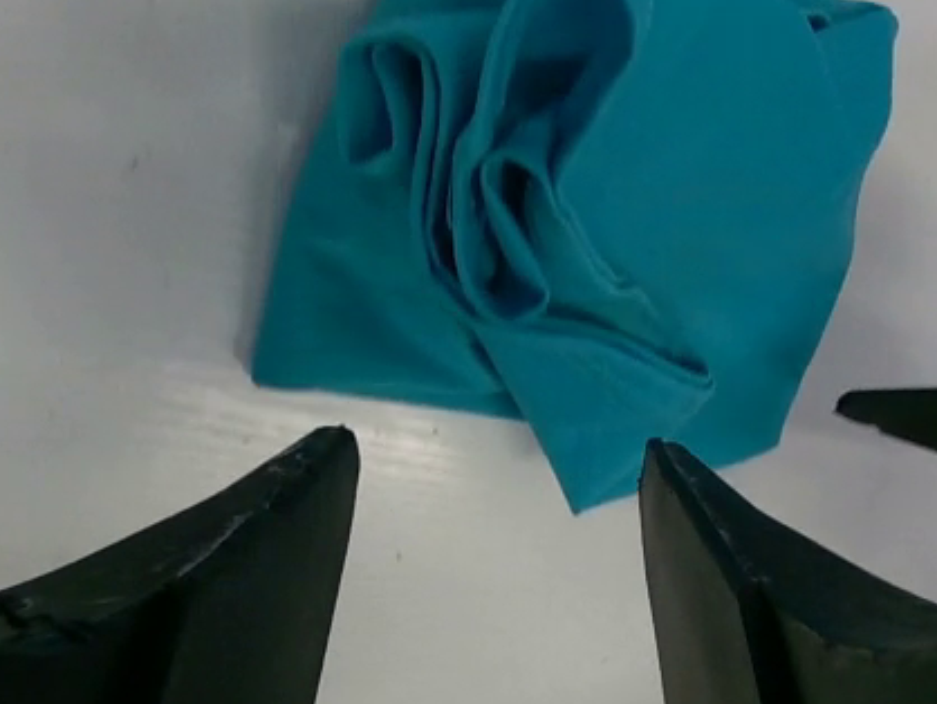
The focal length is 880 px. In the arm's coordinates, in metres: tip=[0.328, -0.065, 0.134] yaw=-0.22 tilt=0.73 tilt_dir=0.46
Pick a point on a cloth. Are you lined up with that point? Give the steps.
Cloth: at (507, 258)
Spot straight below the gripper: (257, 252)
Offset right in the image ≈ 0.035 m
Offset up in the image ≈ 0.013 m
Image right, in the arm's axes = (cos(yaw), sin(yaw)) = (cos(-0.22), sin(-0.22)) = (0.976, -0.218)
Image up, in the arm's axes = (-sin(yaw), cos(yaw)) = (0.218, 0.976)
Move = offset right * image right + offset up * image up = 0.035 * (0.976, -0.218) + 0.013 * (0.218, 0.976) = (0.037, 0.005) m
New position = tip + move = (0.328, -0.065) + (0.037, 0.005) = (0.365, -0.060) m
Distance to move = sqrt(0.037^2 + 0.005^2) = 0.037 m
Lined up (within 0.02 m)? 0.037 >= 0.02, so no
